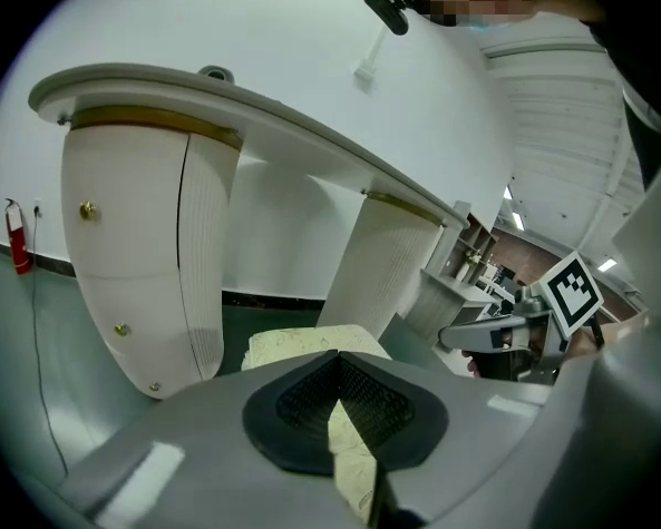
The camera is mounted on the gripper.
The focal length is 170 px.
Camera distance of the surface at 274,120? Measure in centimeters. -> 18.2 cm
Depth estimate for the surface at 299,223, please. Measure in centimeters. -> 79.7 cm
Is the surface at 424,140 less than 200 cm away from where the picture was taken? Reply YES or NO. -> YES
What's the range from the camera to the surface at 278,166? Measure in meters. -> 0.653 m
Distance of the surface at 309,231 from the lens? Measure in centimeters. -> 83.2 cm
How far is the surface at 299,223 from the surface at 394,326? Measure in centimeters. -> 104.1 cm
